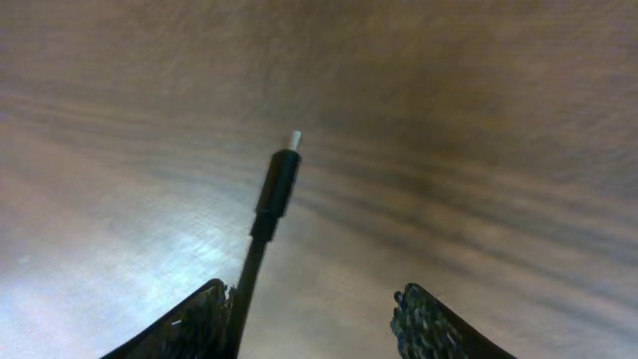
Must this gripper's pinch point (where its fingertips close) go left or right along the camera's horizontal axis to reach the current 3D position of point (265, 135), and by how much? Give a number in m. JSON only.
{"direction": "left", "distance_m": 0.023}

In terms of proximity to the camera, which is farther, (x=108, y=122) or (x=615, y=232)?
(x=108, y=122)

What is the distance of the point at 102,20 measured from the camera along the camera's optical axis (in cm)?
20.8

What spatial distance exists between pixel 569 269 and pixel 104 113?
0.257 meters

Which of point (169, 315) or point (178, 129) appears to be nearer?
point (169, 315)

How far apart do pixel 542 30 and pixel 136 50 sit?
0.669 feet

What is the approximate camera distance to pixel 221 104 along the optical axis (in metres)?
0.162

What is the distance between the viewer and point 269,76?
147 millimetres

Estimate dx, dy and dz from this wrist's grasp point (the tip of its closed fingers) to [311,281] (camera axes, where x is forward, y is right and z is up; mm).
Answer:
(48, -2, -11)

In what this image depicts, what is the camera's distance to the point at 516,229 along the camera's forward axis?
0.340 feet

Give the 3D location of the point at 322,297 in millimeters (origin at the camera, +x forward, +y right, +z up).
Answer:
(140, 3, -52)

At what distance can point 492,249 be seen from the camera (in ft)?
0.352

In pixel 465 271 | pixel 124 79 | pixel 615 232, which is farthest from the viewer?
pixel 124 79

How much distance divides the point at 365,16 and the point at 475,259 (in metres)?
0.098

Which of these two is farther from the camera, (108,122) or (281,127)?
(108,122)

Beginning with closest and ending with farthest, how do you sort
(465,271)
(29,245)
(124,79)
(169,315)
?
(169,315) < (465,271) < (124,79) < (29,245)

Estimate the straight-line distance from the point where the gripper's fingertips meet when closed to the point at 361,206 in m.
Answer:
0.046

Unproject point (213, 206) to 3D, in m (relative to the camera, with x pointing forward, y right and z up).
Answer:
(0.169, -0.053, -0.015)

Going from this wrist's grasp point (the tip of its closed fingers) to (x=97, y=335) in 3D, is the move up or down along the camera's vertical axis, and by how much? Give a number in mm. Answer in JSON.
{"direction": "down", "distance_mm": 82}

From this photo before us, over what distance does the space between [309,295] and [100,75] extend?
198 mm

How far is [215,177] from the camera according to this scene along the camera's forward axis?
0.167 m

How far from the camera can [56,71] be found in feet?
0.791

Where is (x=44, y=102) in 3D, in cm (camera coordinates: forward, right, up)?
(25.4, -21.5, 6.0)

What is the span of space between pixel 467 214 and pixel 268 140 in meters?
0.088

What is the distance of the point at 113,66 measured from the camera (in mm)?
205

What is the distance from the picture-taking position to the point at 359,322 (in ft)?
0.435

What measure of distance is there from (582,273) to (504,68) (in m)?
0.067
